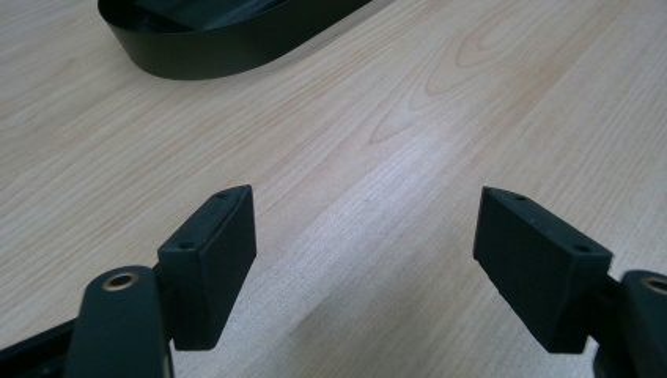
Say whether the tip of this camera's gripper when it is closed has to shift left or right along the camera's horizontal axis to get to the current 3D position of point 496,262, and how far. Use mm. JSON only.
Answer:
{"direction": "right", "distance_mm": 33}

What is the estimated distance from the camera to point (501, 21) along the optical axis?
0.215m

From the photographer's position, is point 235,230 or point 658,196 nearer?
point 235,230

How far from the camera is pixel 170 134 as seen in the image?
18.7 cm

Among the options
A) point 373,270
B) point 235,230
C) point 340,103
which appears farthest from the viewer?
point 340,103

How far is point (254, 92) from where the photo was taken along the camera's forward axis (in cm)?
20.1

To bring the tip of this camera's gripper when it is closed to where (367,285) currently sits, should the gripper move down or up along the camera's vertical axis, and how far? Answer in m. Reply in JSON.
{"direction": "down", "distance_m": 0.028}

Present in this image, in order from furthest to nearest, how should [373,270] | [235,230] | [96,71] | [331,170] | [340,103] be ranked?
1. [96,71]
2. [340,103]
3. [331,170]
4. [373,270]
5. [235,230]

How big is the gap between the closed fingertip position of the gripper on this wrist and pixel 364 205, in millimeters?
34

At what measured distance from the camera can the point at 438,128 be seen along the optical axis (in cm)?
16.9

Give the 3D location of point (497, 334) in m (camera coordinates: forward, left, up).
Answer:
(0.112, -0.054, -0.048)

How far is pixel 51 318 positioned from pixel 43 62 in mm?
210

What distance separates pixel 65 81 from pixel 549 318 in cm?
29.6

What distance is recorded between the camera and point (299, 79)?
8.00 inches

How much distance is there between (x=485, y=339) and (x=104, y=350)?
0.108 metres

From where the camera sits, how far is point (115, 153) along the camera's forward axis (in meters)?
0.184

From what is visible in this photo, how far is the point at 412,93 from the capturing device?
18.5cm

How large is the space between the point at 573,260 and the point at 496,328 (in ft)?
0.196

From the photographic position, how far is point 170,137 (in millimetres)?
186

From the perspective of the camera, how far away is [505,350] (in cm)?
10.9

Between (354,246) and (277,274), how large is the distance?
0.032m

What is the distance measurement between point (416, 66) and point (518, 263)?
148mm

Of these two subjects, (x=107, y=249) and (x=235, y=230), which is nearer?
(x=235, y=230)

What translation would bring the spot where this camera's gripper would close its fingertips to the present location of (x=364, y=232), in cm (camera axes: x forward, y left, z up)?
(2.6, -0.3, -1.0)

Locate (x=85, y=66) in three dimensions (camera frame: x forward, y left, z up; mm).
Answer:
(238, 174, 86)

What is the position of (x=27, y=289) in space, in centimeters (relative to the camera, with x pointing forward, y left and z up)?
(14.2, 12.8, -4.2)

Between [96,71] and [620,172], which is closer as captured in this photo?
[620,172]
